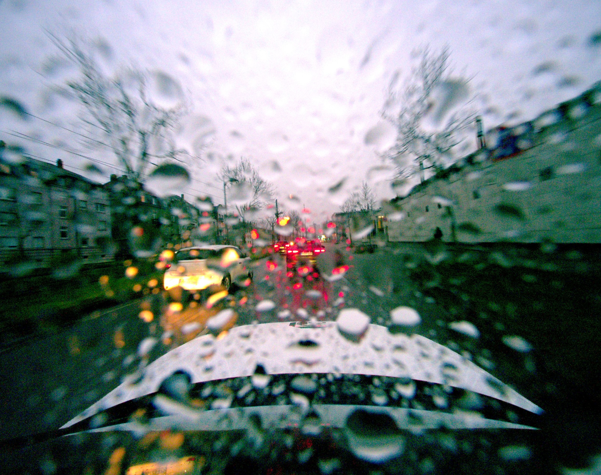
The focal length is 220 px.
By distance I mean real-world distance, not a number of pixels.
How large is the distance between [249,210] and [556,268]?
2004 centimetres

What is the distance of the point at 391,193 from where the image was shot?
85.1ft

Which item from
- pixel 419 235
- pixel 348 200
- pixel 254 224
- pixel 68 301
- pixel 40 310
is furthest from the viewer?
pixel 254 224

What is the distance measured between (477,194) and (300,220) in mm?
6472

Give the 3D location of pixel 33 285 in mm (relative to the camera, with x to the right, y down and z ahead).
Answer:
(-13995, 2513, 11605)

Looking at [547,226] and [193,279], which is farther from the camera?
[547,226]

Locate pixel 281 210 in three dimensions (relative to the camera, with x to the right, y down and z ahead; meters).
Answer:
(-3.46, -3.87, 34.03)

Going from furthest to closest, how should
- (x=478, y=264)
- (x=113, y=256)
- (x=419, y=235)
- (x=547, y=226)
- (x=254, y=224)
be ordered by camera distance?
(x=254, y=224) → (x=113, y=256) → (x=419, y=235) → (x=547, y=226) → (x=478, y=264)

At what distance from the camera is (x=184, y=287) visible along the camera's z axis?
5.52m

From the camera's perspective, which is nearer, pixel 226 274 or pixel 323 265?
pixel 226 274

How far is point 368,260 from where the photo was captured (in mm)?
12990

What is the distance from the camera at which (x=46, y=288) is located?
32.6ft

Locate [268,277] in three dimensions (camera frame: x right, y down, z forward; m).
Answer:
(-1.55, 1.71, 9.52)

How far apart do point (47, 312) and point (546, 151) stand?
1004 centimetres

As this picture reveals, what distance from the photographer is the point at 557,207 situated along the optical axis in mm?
10468

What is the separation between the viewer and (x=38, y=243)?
3144 centimetres

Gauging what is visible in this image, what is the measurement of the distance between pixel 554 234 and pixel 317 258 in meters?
11.4

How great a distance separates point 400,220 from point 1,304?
33.0m

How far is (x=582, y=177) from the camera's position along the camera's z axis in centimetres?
936

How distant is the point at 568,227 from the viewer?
10.1 meters

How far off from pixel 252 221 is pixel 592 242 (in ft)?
189

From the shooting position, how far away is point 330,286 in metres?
9.16

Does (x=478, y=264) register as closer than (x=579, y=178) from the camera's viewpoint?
Yes
